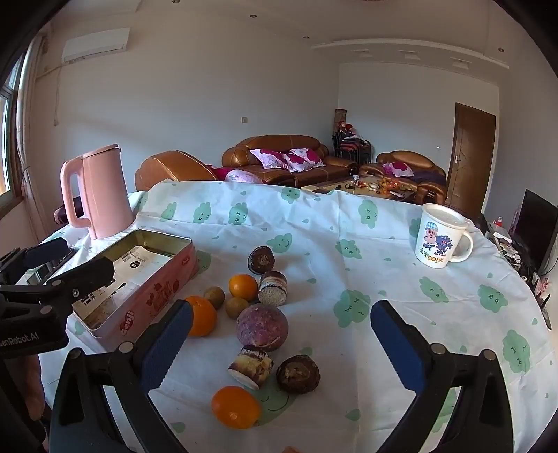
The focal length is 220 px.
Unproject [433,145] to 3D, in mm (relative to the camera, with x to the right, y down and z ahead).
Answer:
(2850, -1773, 2984)

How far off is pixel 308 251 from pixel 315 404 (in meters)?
0.248

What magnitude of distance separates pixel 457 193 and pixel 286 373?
448.0 centimetres

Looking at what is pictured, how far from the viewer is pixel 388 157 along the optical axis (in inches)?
134.09

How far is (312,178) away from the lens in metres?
2.620

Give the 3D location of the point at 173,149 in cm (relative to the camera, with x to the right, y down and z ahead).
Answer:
(-127.6, -107.4, 213.5)

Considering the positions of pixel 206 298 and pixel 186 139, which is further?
pixel 186 139

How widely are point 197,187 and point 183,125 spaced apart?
222.4 cm

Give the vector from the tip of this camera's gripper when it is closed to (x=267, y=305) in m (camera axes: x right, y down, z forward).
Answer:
(-0.015, 0.026, 0.068)

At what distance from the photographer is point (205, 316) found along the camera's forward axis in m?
0.201

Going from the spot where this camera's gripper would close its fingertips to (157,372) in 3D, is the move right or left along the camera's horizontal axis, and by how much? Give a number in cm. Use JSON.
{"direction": "left", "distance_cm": 4.9}

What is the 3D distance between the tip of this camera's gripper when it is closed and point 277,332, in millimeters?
68

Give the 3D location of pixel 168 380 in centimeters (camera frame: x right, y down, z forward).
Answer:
(-10.9, 13.5, 15.1)

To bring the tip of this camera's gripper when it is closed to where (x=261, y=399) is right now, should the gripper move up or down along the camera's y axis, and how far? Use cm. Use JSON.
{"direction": "down", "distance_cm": 10.3}

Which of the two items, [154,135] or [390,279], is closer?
[390,279]

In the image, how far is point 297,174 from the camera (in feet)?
8.339

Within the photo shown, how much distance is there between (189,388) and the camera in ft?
0.490

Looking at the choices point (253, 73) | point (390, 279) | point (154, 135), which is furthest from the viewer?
point (253, 73)

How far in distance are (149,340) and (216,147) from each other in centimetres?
289.5

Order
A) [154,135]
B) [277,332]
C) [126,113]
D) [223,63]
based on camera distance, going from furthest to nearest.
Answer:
1. [223,63]
2. [154,135]
3. [126,113]
4. [277,332]

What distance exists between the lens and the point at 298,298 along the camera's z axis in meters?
0.266

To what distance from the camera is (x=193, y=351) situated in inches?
7.37

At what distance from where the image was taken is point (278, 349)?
0.199 metres

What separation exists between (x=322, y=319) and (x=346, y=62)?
5.240m

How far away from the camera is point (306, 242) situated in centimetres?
38.0

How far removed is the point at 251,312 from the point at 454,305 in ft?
0.960

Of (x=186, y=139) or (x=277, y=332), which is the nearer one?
(x=277, y=332)
